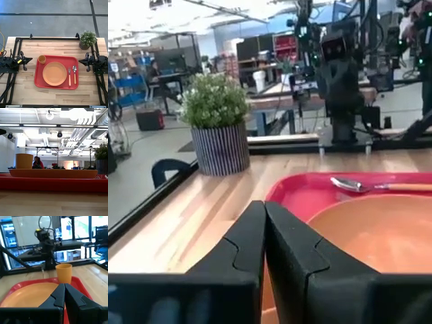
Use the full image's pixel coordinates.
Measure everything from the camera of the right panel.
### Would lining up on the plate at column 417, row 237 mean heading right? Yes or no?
yes

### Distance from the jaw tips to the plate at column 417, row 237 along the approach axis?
225mm

